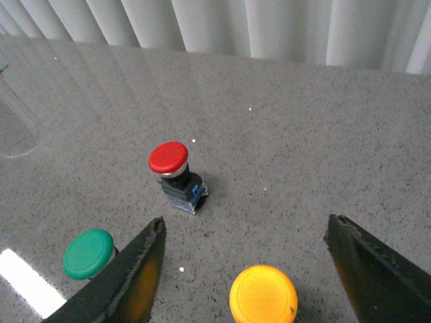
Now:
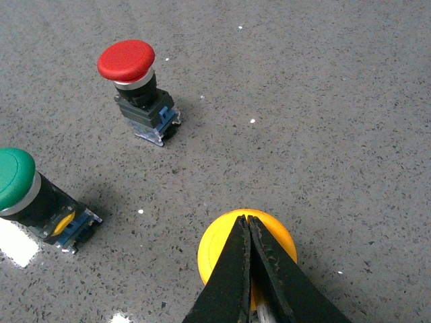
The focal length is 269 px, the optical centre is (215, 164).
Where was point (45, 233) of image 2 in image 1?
hidden
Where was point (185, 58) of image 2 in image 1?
[208, 138]
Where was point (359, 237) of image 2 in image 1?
hidden
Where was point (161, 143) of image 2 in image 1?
[194, 212]
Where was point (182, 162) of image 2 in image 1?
[211, 227]
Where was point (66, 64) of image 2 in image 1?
[115, 149]
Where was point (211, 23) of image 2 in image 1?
[226, 107]
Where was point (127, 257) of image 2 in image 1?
[173, 307]
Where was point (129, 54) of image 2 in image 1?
[169, 152]
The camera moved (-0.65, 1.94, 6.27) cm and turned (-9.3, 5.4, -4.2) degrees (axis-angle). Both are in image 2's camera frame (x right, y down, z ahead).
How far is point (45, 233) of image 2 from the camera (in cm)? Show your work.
Same point in image 1: hidden, so can't triangulate
Depth by eye ≈ 15.4 cm
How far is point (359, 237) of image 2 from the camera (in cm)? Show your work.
Same point in image 1: hidden, so can't triangulate
Depth by eye ≈ 17.2 cm
